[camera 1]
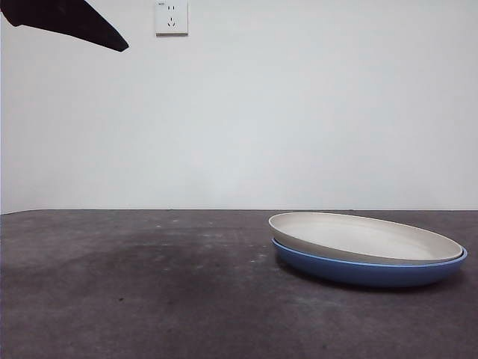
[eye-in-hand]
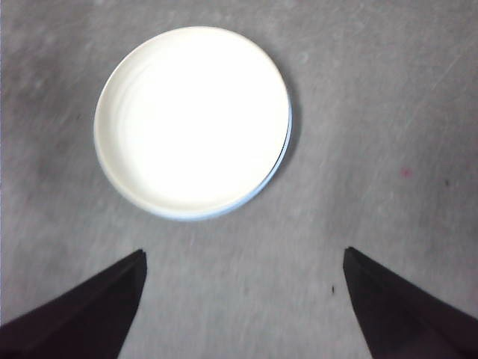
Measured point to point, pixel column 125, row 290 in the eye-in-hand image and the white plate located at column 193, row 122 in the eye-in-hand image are 293 millimetres apart.
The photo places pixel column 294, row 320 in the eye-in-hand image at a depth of 312 millimetres.
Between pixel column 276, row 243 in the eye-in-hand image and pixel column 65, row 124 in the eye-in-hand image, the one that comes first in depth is pixel column 276, row 243 in the eye-in-hand image.
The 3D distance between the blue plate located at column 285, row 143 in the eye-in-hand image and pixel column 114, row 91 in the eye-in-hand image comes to 211 millimetres.
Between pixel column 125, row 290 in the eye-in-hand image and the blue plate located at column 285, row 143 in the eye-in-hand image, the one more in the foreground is pixel column 125, row 290 in the eye-in-hand image.
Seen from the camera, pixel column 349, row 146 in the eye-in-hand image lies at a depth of 349 millimetres.
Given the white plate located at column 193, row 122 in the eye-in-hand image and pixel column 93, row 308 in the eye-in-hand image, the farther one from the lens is the white plate located at column 193, row 122 in the eye-in-hand image.
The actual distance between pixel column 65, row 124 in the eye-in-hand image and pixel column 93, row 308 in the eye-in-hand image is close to 374 millimetres.
